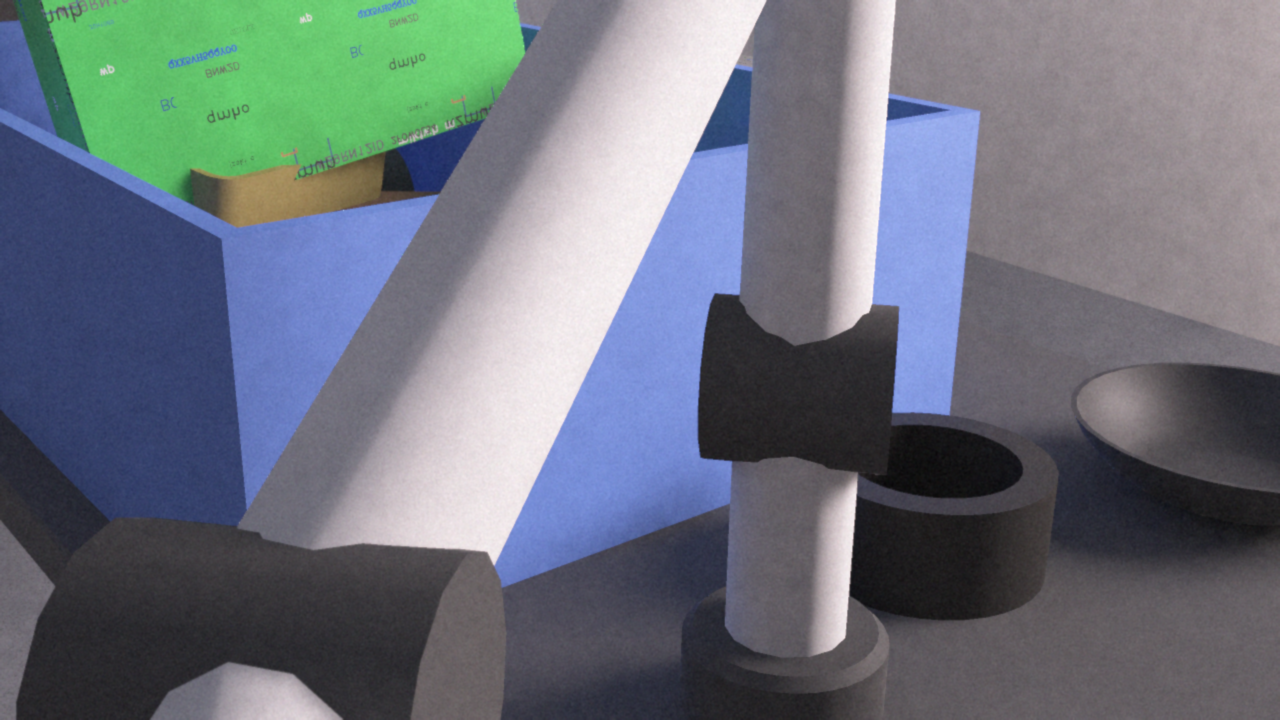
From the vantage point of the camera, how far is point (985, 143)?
12.545ft

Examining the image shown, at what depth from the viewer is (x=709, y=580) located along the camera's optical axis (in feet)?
1.963

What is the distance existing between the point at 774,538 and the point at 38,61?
1.749 ft

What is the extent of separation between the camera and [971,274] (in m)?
3.739

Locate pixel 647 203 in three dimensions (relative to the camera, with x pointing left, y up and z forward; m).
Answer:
(-0.002, 0.032, 0.287)

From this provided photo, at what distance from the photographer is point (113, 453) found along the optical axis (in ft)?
2.014

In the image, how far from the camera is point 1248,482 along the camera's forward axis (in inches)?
27.11

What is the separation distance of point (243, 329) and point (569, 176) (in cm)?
24.2

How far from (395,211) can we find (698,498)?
0.726ft

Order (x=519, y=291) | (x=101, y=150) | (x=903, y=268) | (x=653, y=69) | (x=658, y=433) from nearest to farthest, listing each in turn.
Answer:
(x=519, y=291)
(x=653, y=69)
(x=658, y=433)
(x=903, y=268)
(x=101, y=150)

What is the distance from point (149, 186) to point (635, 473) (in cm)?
23.5

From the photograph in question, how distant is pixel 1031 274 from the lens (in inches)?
147.52

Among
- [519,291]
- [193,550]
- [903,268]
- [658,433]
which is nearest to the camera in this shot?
[193,550]

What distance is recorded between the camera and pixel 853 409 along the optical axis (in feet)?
1.435

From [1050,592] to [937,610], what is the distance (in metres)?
0.058

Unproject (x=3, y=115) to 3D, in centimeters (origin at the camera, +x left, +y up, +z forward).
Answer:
(29.8, 11.4, 65.5)

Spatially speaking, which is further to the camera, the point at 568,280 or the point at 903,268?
the point at 903,268

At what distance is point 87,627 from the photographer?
0.212 metres

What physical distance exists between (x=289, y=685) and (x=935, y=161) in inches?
21.54

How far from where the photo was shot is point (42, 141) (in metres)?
0.603

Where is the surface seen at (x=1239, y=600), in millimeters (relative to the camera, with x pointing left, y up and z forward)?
(-252, -101, 589)

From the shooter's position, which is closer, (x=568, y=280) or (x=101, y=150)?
(x=568, y=280)

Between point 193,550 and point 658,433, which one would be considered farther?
point 658,433
